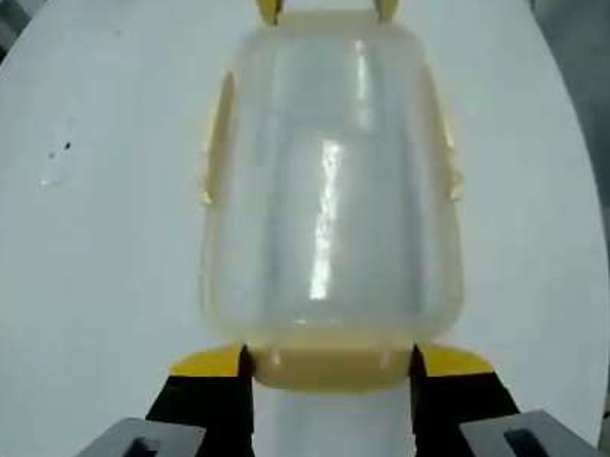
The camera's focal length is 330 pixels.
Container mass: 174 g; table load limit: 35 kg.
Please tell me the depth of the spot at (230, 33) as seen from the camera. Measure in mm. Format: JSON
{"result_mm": 336}
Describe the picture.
A gripper with yellow-tipped fingers is at the near end of a clear plastic container with yellowish edges, seen from above over a white surface.
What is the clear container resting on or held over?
The clear container is over a white table.
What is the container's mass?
The container's mass is 174 g.
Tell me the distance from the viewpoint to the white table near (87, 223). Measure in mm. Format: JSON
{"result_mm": 296}
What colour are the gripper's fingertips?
Yellow and black
